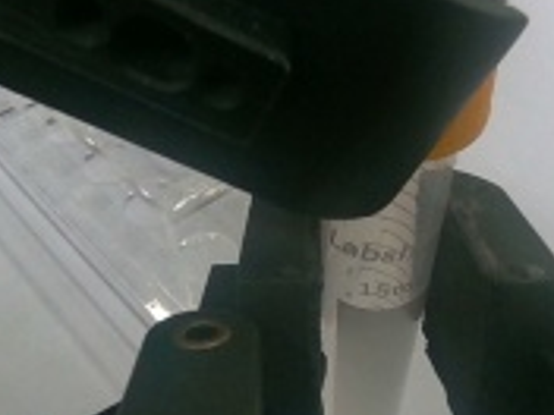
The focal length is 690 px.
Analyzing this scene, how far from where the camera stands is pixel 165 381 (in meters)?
0.066

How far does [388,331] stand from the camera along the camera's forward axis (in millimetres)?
94

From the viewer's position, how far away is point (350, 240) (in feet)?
0.278

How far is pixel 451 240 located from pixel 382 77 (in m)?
0.028

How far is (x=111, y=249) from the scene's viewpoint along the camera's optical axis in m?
0.233

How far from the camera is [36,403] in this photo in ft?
0.639

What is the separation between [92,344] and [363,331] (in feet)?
0.442

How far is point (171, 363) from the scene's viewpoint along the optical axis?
69mm

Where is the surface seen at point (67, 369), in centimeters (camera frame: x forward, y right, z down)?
(20.3, -6.1, 4.8)

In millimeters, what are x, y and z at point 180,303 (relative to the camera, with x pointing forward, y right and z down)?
(217, -30, 30)

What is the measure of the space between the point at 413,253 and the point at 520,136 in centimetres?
20.4

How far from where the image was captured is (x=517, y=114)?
0.915 feet

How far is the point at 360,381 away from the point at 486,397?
0.079 feet

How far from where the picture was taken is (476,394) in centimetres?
7.9

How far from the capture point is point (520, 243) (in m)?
0.081

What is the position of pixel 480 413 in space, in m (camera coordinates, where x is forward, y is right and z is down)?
(0.080, 0.025, 0.025)
